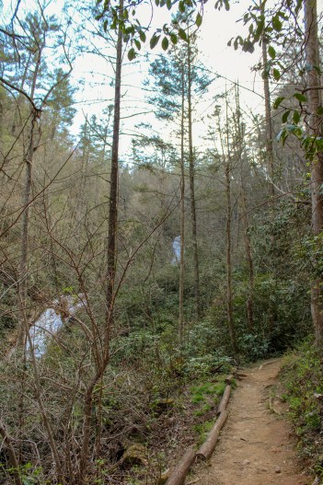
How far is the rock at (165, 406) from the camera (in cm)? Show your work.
Edges: (154, 412), (173, 400)
True span ≈ 40.9 cm
Apparent span = √((173 - 154)² + (412 - 400)²) = 22 px
Focal length ≈ 360 px
Depth = focal length · true span / apparent span = 360 · 40.9 / 22 = 669.3 cm
